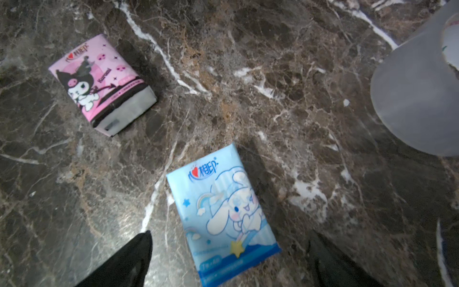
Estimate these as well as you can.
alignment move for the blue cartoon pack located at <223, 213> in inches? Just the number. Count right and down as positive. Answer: [-0.1, -0.2]
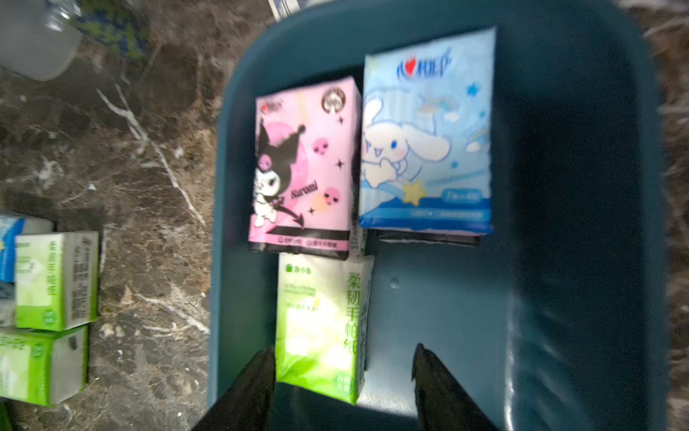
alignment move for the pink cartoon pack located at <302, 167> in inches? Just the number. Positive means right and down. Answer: [-0.7, -2.3]
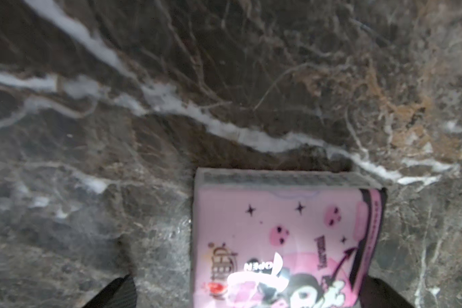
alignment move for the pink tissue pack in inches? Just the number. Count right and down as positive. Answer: [0.4, -1.1]
